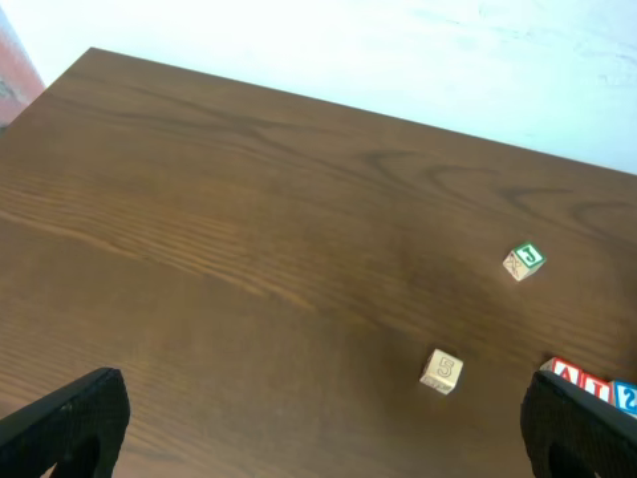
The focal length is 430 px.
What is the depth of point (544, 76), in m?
0.59
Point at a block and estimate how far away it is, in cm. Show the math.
Location: (441, 373)
Edges: (426, 363), (457, 379)
Apparent size = √((457 − 426)² + (379 − 363)²) = 35 px
True size ≈ 3.3 cm
Distance = focal length × true size ÷ apparent size = 430 × 3.3 ÷ 35 = 40.5 cm
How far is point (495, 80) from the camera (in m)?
0.62
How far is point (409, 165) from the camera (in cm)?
61.8
